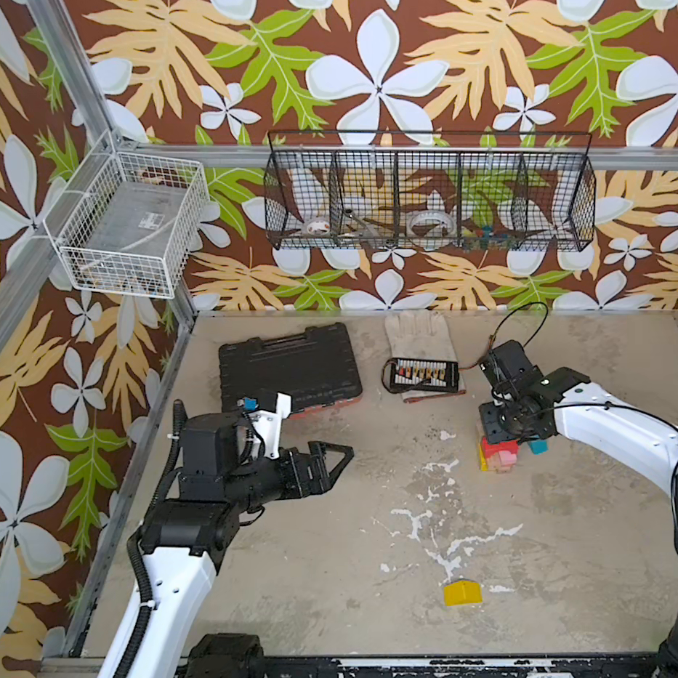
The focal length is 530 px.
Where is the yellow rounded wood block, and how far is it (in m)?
(459, 592), 0.824 m
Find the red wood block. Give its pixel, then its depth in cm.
(490, 451), 94.8 cm
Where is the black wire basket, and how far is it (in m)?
(336, 191), 0.984 m
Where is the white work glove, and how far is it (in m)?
(413, 333), 1.171 m
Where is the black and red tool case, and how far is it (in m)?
(316, 367), 1.083 m
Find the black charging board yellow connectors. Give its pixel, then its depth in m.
(400, 373), 1.082 m
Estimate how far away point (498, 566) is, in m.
0.876
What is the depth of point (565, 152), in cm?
93.1
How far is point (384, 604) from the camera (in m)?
0.836
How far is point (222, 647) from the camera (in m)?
0.663
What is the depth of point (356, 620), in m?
0.823
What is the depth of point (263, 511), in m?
0.676
